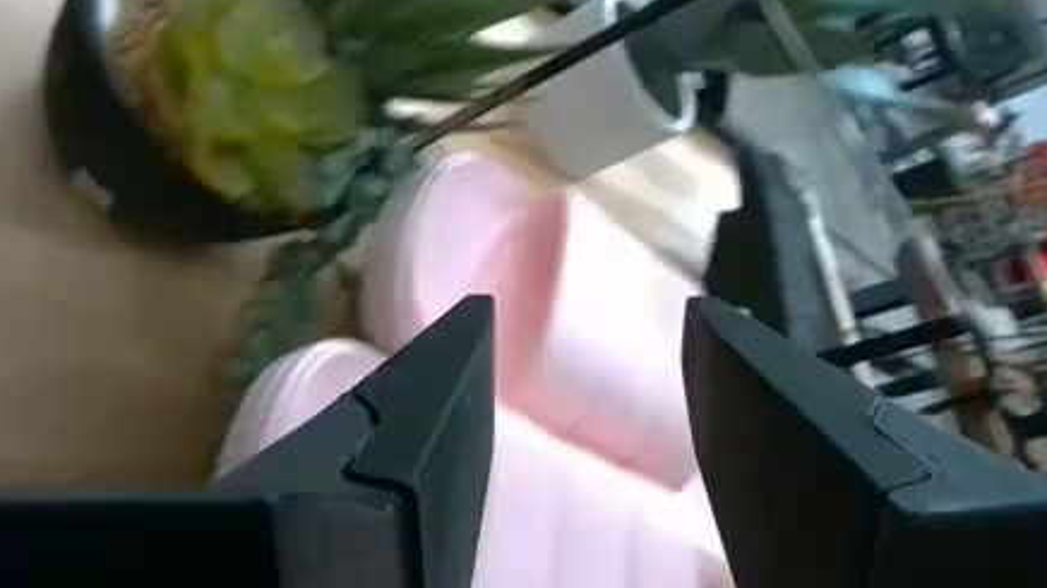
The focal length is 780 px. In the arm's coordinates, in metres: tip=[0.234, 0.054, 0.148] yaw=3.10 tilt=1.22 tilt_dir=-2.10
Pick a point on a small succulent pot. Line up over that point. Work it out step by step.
Small succulent pot: pixel (126, 169)
Going straight down, the gripper lands at: (51, 525)
Offset right in the picture ≈ -0.026 m (measured in the arm's xy plane; from this camera angle, the point appears right of the landing spot)
Offset up in the picture ≈ 0.080 m
Picture right, in the arm's axes = (cos(yaw), sin(yaw)) = (cos(3.10), sin(3.10)) = (-0.999, 0.042)
Picture up, in the arm's axes = (-sin(yaw), cos(yaw)) = (-0.042, -0.999)
Move = offset right × picture right + offset up × picture up = -0.026 × (-0.999, 0.042) + 0.080 × (-0.042, -0.999) = (0.023, -0.081) m
New position = tip + move = (0.234, 0.054) + (0.023, -0.081) = (0.257, -0.027) m
Distance to move = √(0.023² + (-0.081)²) = 0.084 m
Lined up already (within 0.02 m)? 0.084 ≥ 0.02, so no
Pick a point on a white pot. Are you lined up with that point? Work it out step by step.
White pot: pixel (594, 118)
Going straight down, the gripper lands at: (51, 525)
Offset right in the picture ≈ 0.201 m
Offset up in the picture ≈ 0.257 m
Picture right, in the arm's axes = (cos(yaw), sin(yaw)) = (cos(3.10), sin(3.10)) = (-0.999, 0.042)
Picture up, in the arm's axes = (-sin(yaw), cos(yaw)) = (-0.042, -0.999)
Move = offset right × picture right + offset up × picture up = 0.201 × (-0.999, 0.042) + 0.257 × (-0.042, -0.999) = (-0.212, -0.248) m
New position = tip + move = (0.234, 0.054) + (-0.212, -0.248) = (0.022, -0.194) m
Distance to move = √((-0.212)² + (-0.248)²) = 0.326 m
Lined up (within 0.02 m)? 0.326 ≥ 0.02, so no
